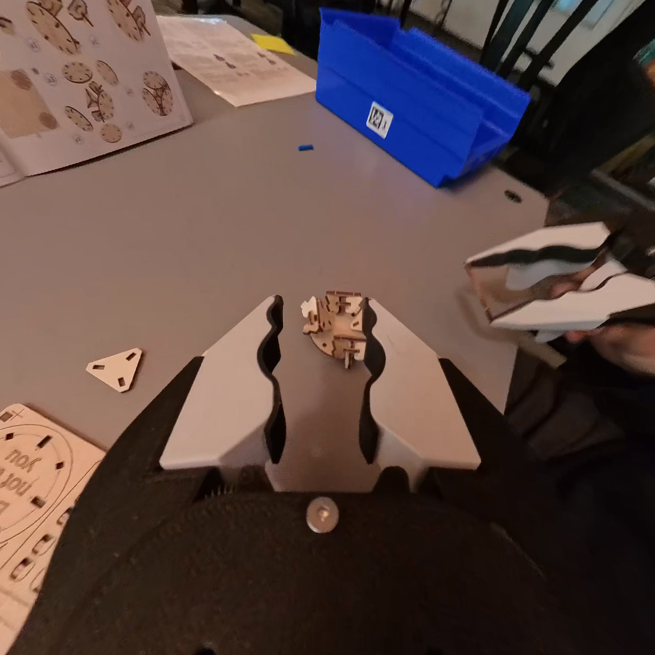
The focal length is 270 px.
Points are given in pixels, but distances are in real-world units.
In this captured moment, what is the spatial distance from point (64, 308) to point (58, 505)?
12.2 centimetres

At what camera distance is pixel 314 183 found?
341 mm

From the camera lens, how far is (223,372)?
8.7 centimetres

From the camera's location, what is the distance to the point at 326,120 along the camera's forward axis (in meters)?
0.443

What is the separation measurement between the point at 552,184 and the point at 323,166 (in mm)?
1986

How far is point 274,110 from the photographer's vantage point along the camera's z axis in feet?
1.356

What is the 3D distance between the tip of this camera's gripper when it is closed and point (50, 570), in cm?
12.9

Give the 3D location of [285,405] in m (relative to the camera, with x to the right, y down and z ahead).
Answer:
(-0.030, 0.055, 0.192)

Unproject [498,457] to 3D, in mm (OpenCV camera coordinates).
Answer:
(40, 30, 64)

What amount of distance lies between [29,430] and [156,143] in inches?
11.94

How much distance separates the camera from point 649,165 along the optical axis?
3.058 m

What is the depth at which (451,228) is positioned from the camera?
372 mm

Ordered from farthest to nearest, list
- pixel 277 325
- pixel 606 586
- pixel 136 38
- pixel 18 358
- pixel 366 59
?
pixel 366 59 → pixel 136 38 → pixel 606 586 → pixel 18 358 → pixel 277 325

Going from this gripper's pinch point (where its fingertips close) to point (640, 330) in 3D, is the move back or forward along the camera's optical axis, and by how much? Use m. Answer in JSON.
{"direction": "forward", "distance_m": 0.053}

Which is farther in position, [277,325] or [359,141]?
[359,141]

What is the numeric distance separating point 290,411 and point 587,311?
20.9 cm

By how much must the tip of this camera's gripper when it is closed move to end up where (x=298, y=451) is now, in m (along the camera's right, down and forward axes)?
(-0.019, 0.095, 0.026)

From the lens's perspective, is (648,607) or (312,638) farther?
(648,607)

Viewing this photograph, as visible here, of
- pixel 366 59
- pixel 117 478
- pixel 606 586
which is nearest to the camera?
pixel 117 478

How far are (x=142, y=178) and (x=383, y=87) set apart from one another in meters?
0.341

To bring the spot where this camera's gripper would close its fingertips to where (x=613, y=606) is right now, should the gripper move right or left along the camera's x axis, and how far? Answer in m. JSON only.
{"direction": "right", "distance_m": 0.192}

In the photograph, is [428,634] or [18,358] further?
[18,358]

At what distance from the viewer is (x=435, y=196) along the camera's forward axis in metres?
0.406

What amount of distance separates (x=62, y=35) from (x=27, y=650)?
375 millimetres

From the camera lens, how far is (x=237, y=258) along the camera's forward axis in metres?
0.249

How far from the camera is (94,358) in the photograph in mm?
176

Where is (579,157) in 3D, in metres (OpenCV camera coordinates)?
(1.417, -0.955, 1.546)
